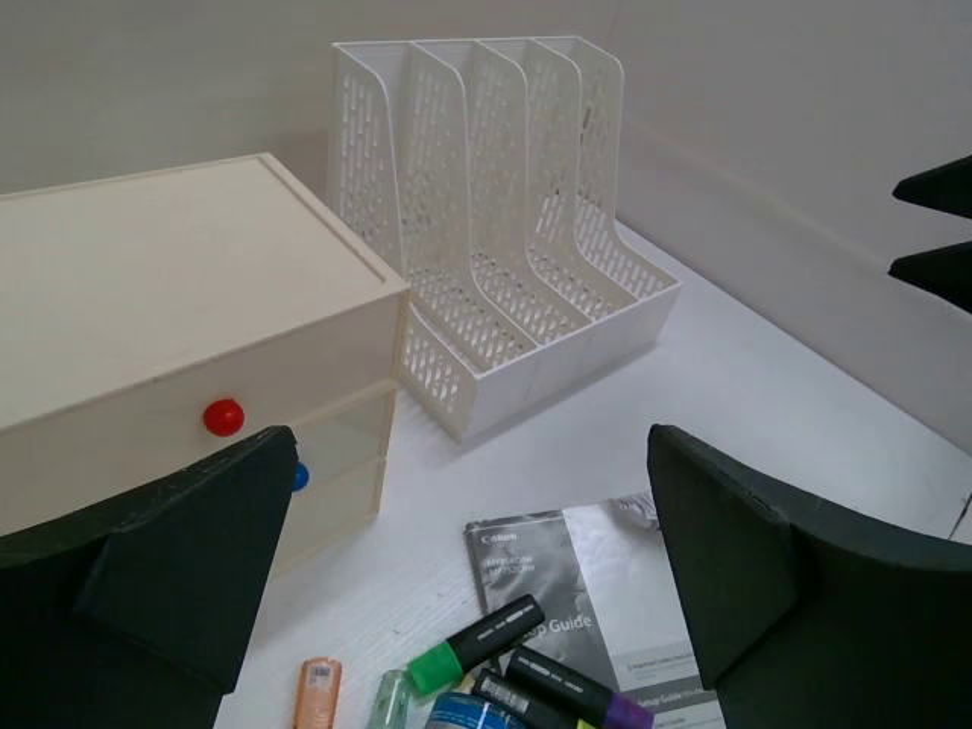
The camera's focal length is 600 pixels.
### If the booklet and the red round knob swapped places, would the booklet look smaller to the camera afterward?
no

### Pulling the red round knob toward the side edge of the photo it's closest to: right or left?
left

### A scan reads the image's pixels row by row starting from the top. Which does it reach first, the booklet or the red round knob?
the red round knob

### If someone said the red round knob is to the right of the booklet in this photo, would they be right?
no

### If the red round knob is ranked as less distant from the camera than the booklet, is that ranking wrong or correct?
correct

